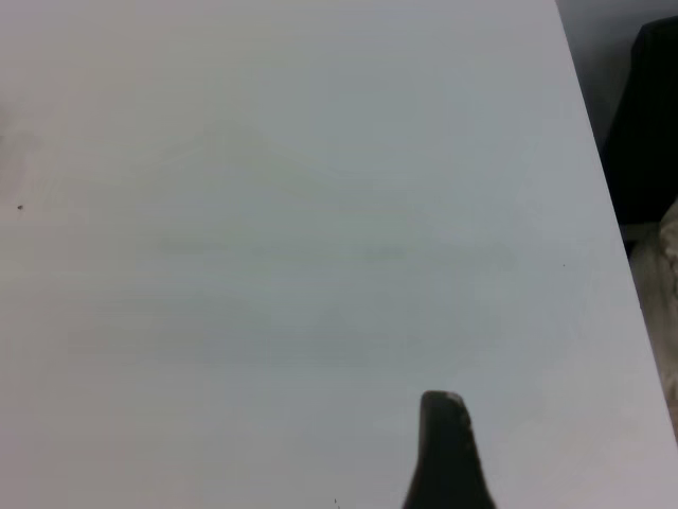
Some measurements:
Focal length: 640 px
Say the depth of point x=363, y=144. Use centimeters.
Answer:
59.4 centimeters
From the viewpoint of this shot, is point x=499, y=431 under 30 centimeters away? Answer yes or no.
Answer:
no
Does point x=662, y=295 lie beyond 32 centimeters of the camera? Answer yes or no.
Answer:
yes
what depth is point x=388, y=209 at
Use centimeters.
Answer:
56.1 centimeters
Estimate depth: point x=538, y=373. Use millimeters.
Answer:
493 millimeters
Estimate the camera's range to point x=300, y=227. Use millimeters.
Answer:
547 millimeters
